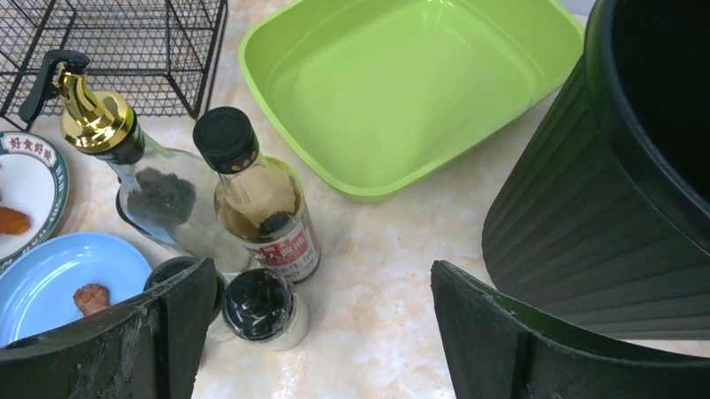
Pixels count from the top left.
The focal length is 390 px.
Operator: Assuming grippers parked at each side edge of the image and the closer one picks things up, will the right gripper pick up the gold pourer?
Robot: No.
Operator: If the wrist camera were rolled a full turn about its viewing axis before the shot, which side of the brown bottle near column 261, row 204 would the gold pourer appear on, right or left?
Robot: Left.
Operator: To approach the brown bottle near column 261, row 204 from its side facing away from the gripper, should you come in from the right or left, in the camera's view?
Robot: Left.
